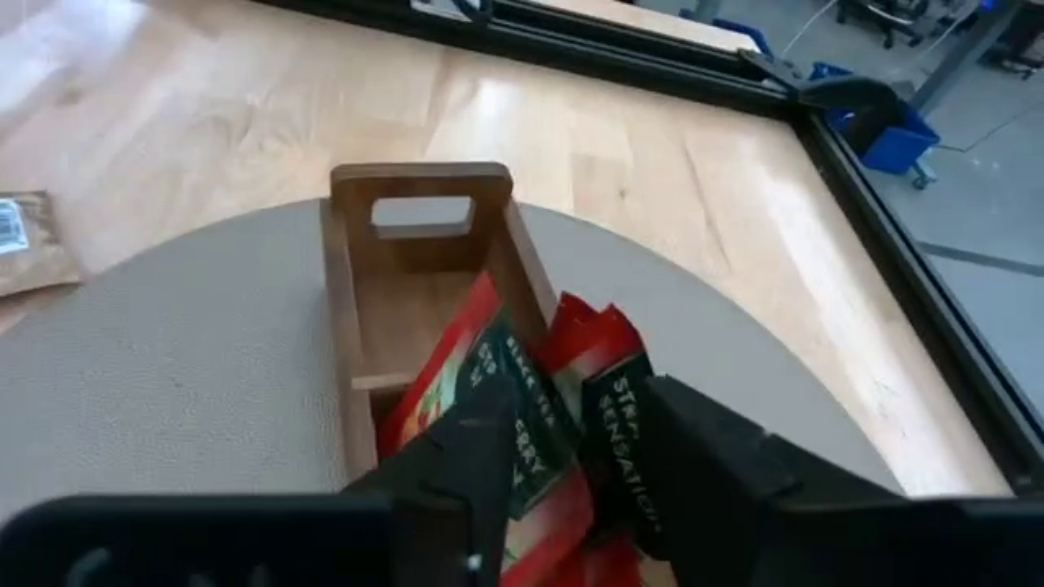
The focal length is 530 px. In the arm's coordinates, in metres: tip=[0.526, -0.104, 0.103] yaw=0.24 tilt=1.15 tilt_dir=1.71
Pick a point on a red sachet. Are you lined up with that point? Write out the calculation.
Red sachet: pixel (607, 410)
Where the gripper would land if lowered straight down: (564, 405)
Offset right in the picture: about 0.008 m
Offset up in the picture: about -0.003 m
Picture right, in the arm's axes = (cos(yaw), sin(yaw)) = (cos(0.24), sin(0.24)) = (0.971, 0.238)
Picture up, in the arm's axes = (-sin(yaw), cos(yaw)) = (-0.238, 0.971)
Move = offset right * picture right + offset up * picture up = 0.008 * (0.971, 0.238) + (-0.003) * (-0.238, 0.971) = (0.008, -0.001) m
New position = tip + move = (0.526, -0.104) + (0.008, -0.001) = (0.534, -0.105) m
Distance to move = sqrt(0.008^2 + (-0.001)^2) = 0.008 m
Lined up (within 0.02 m)? 0.008 < 0.02, so yes
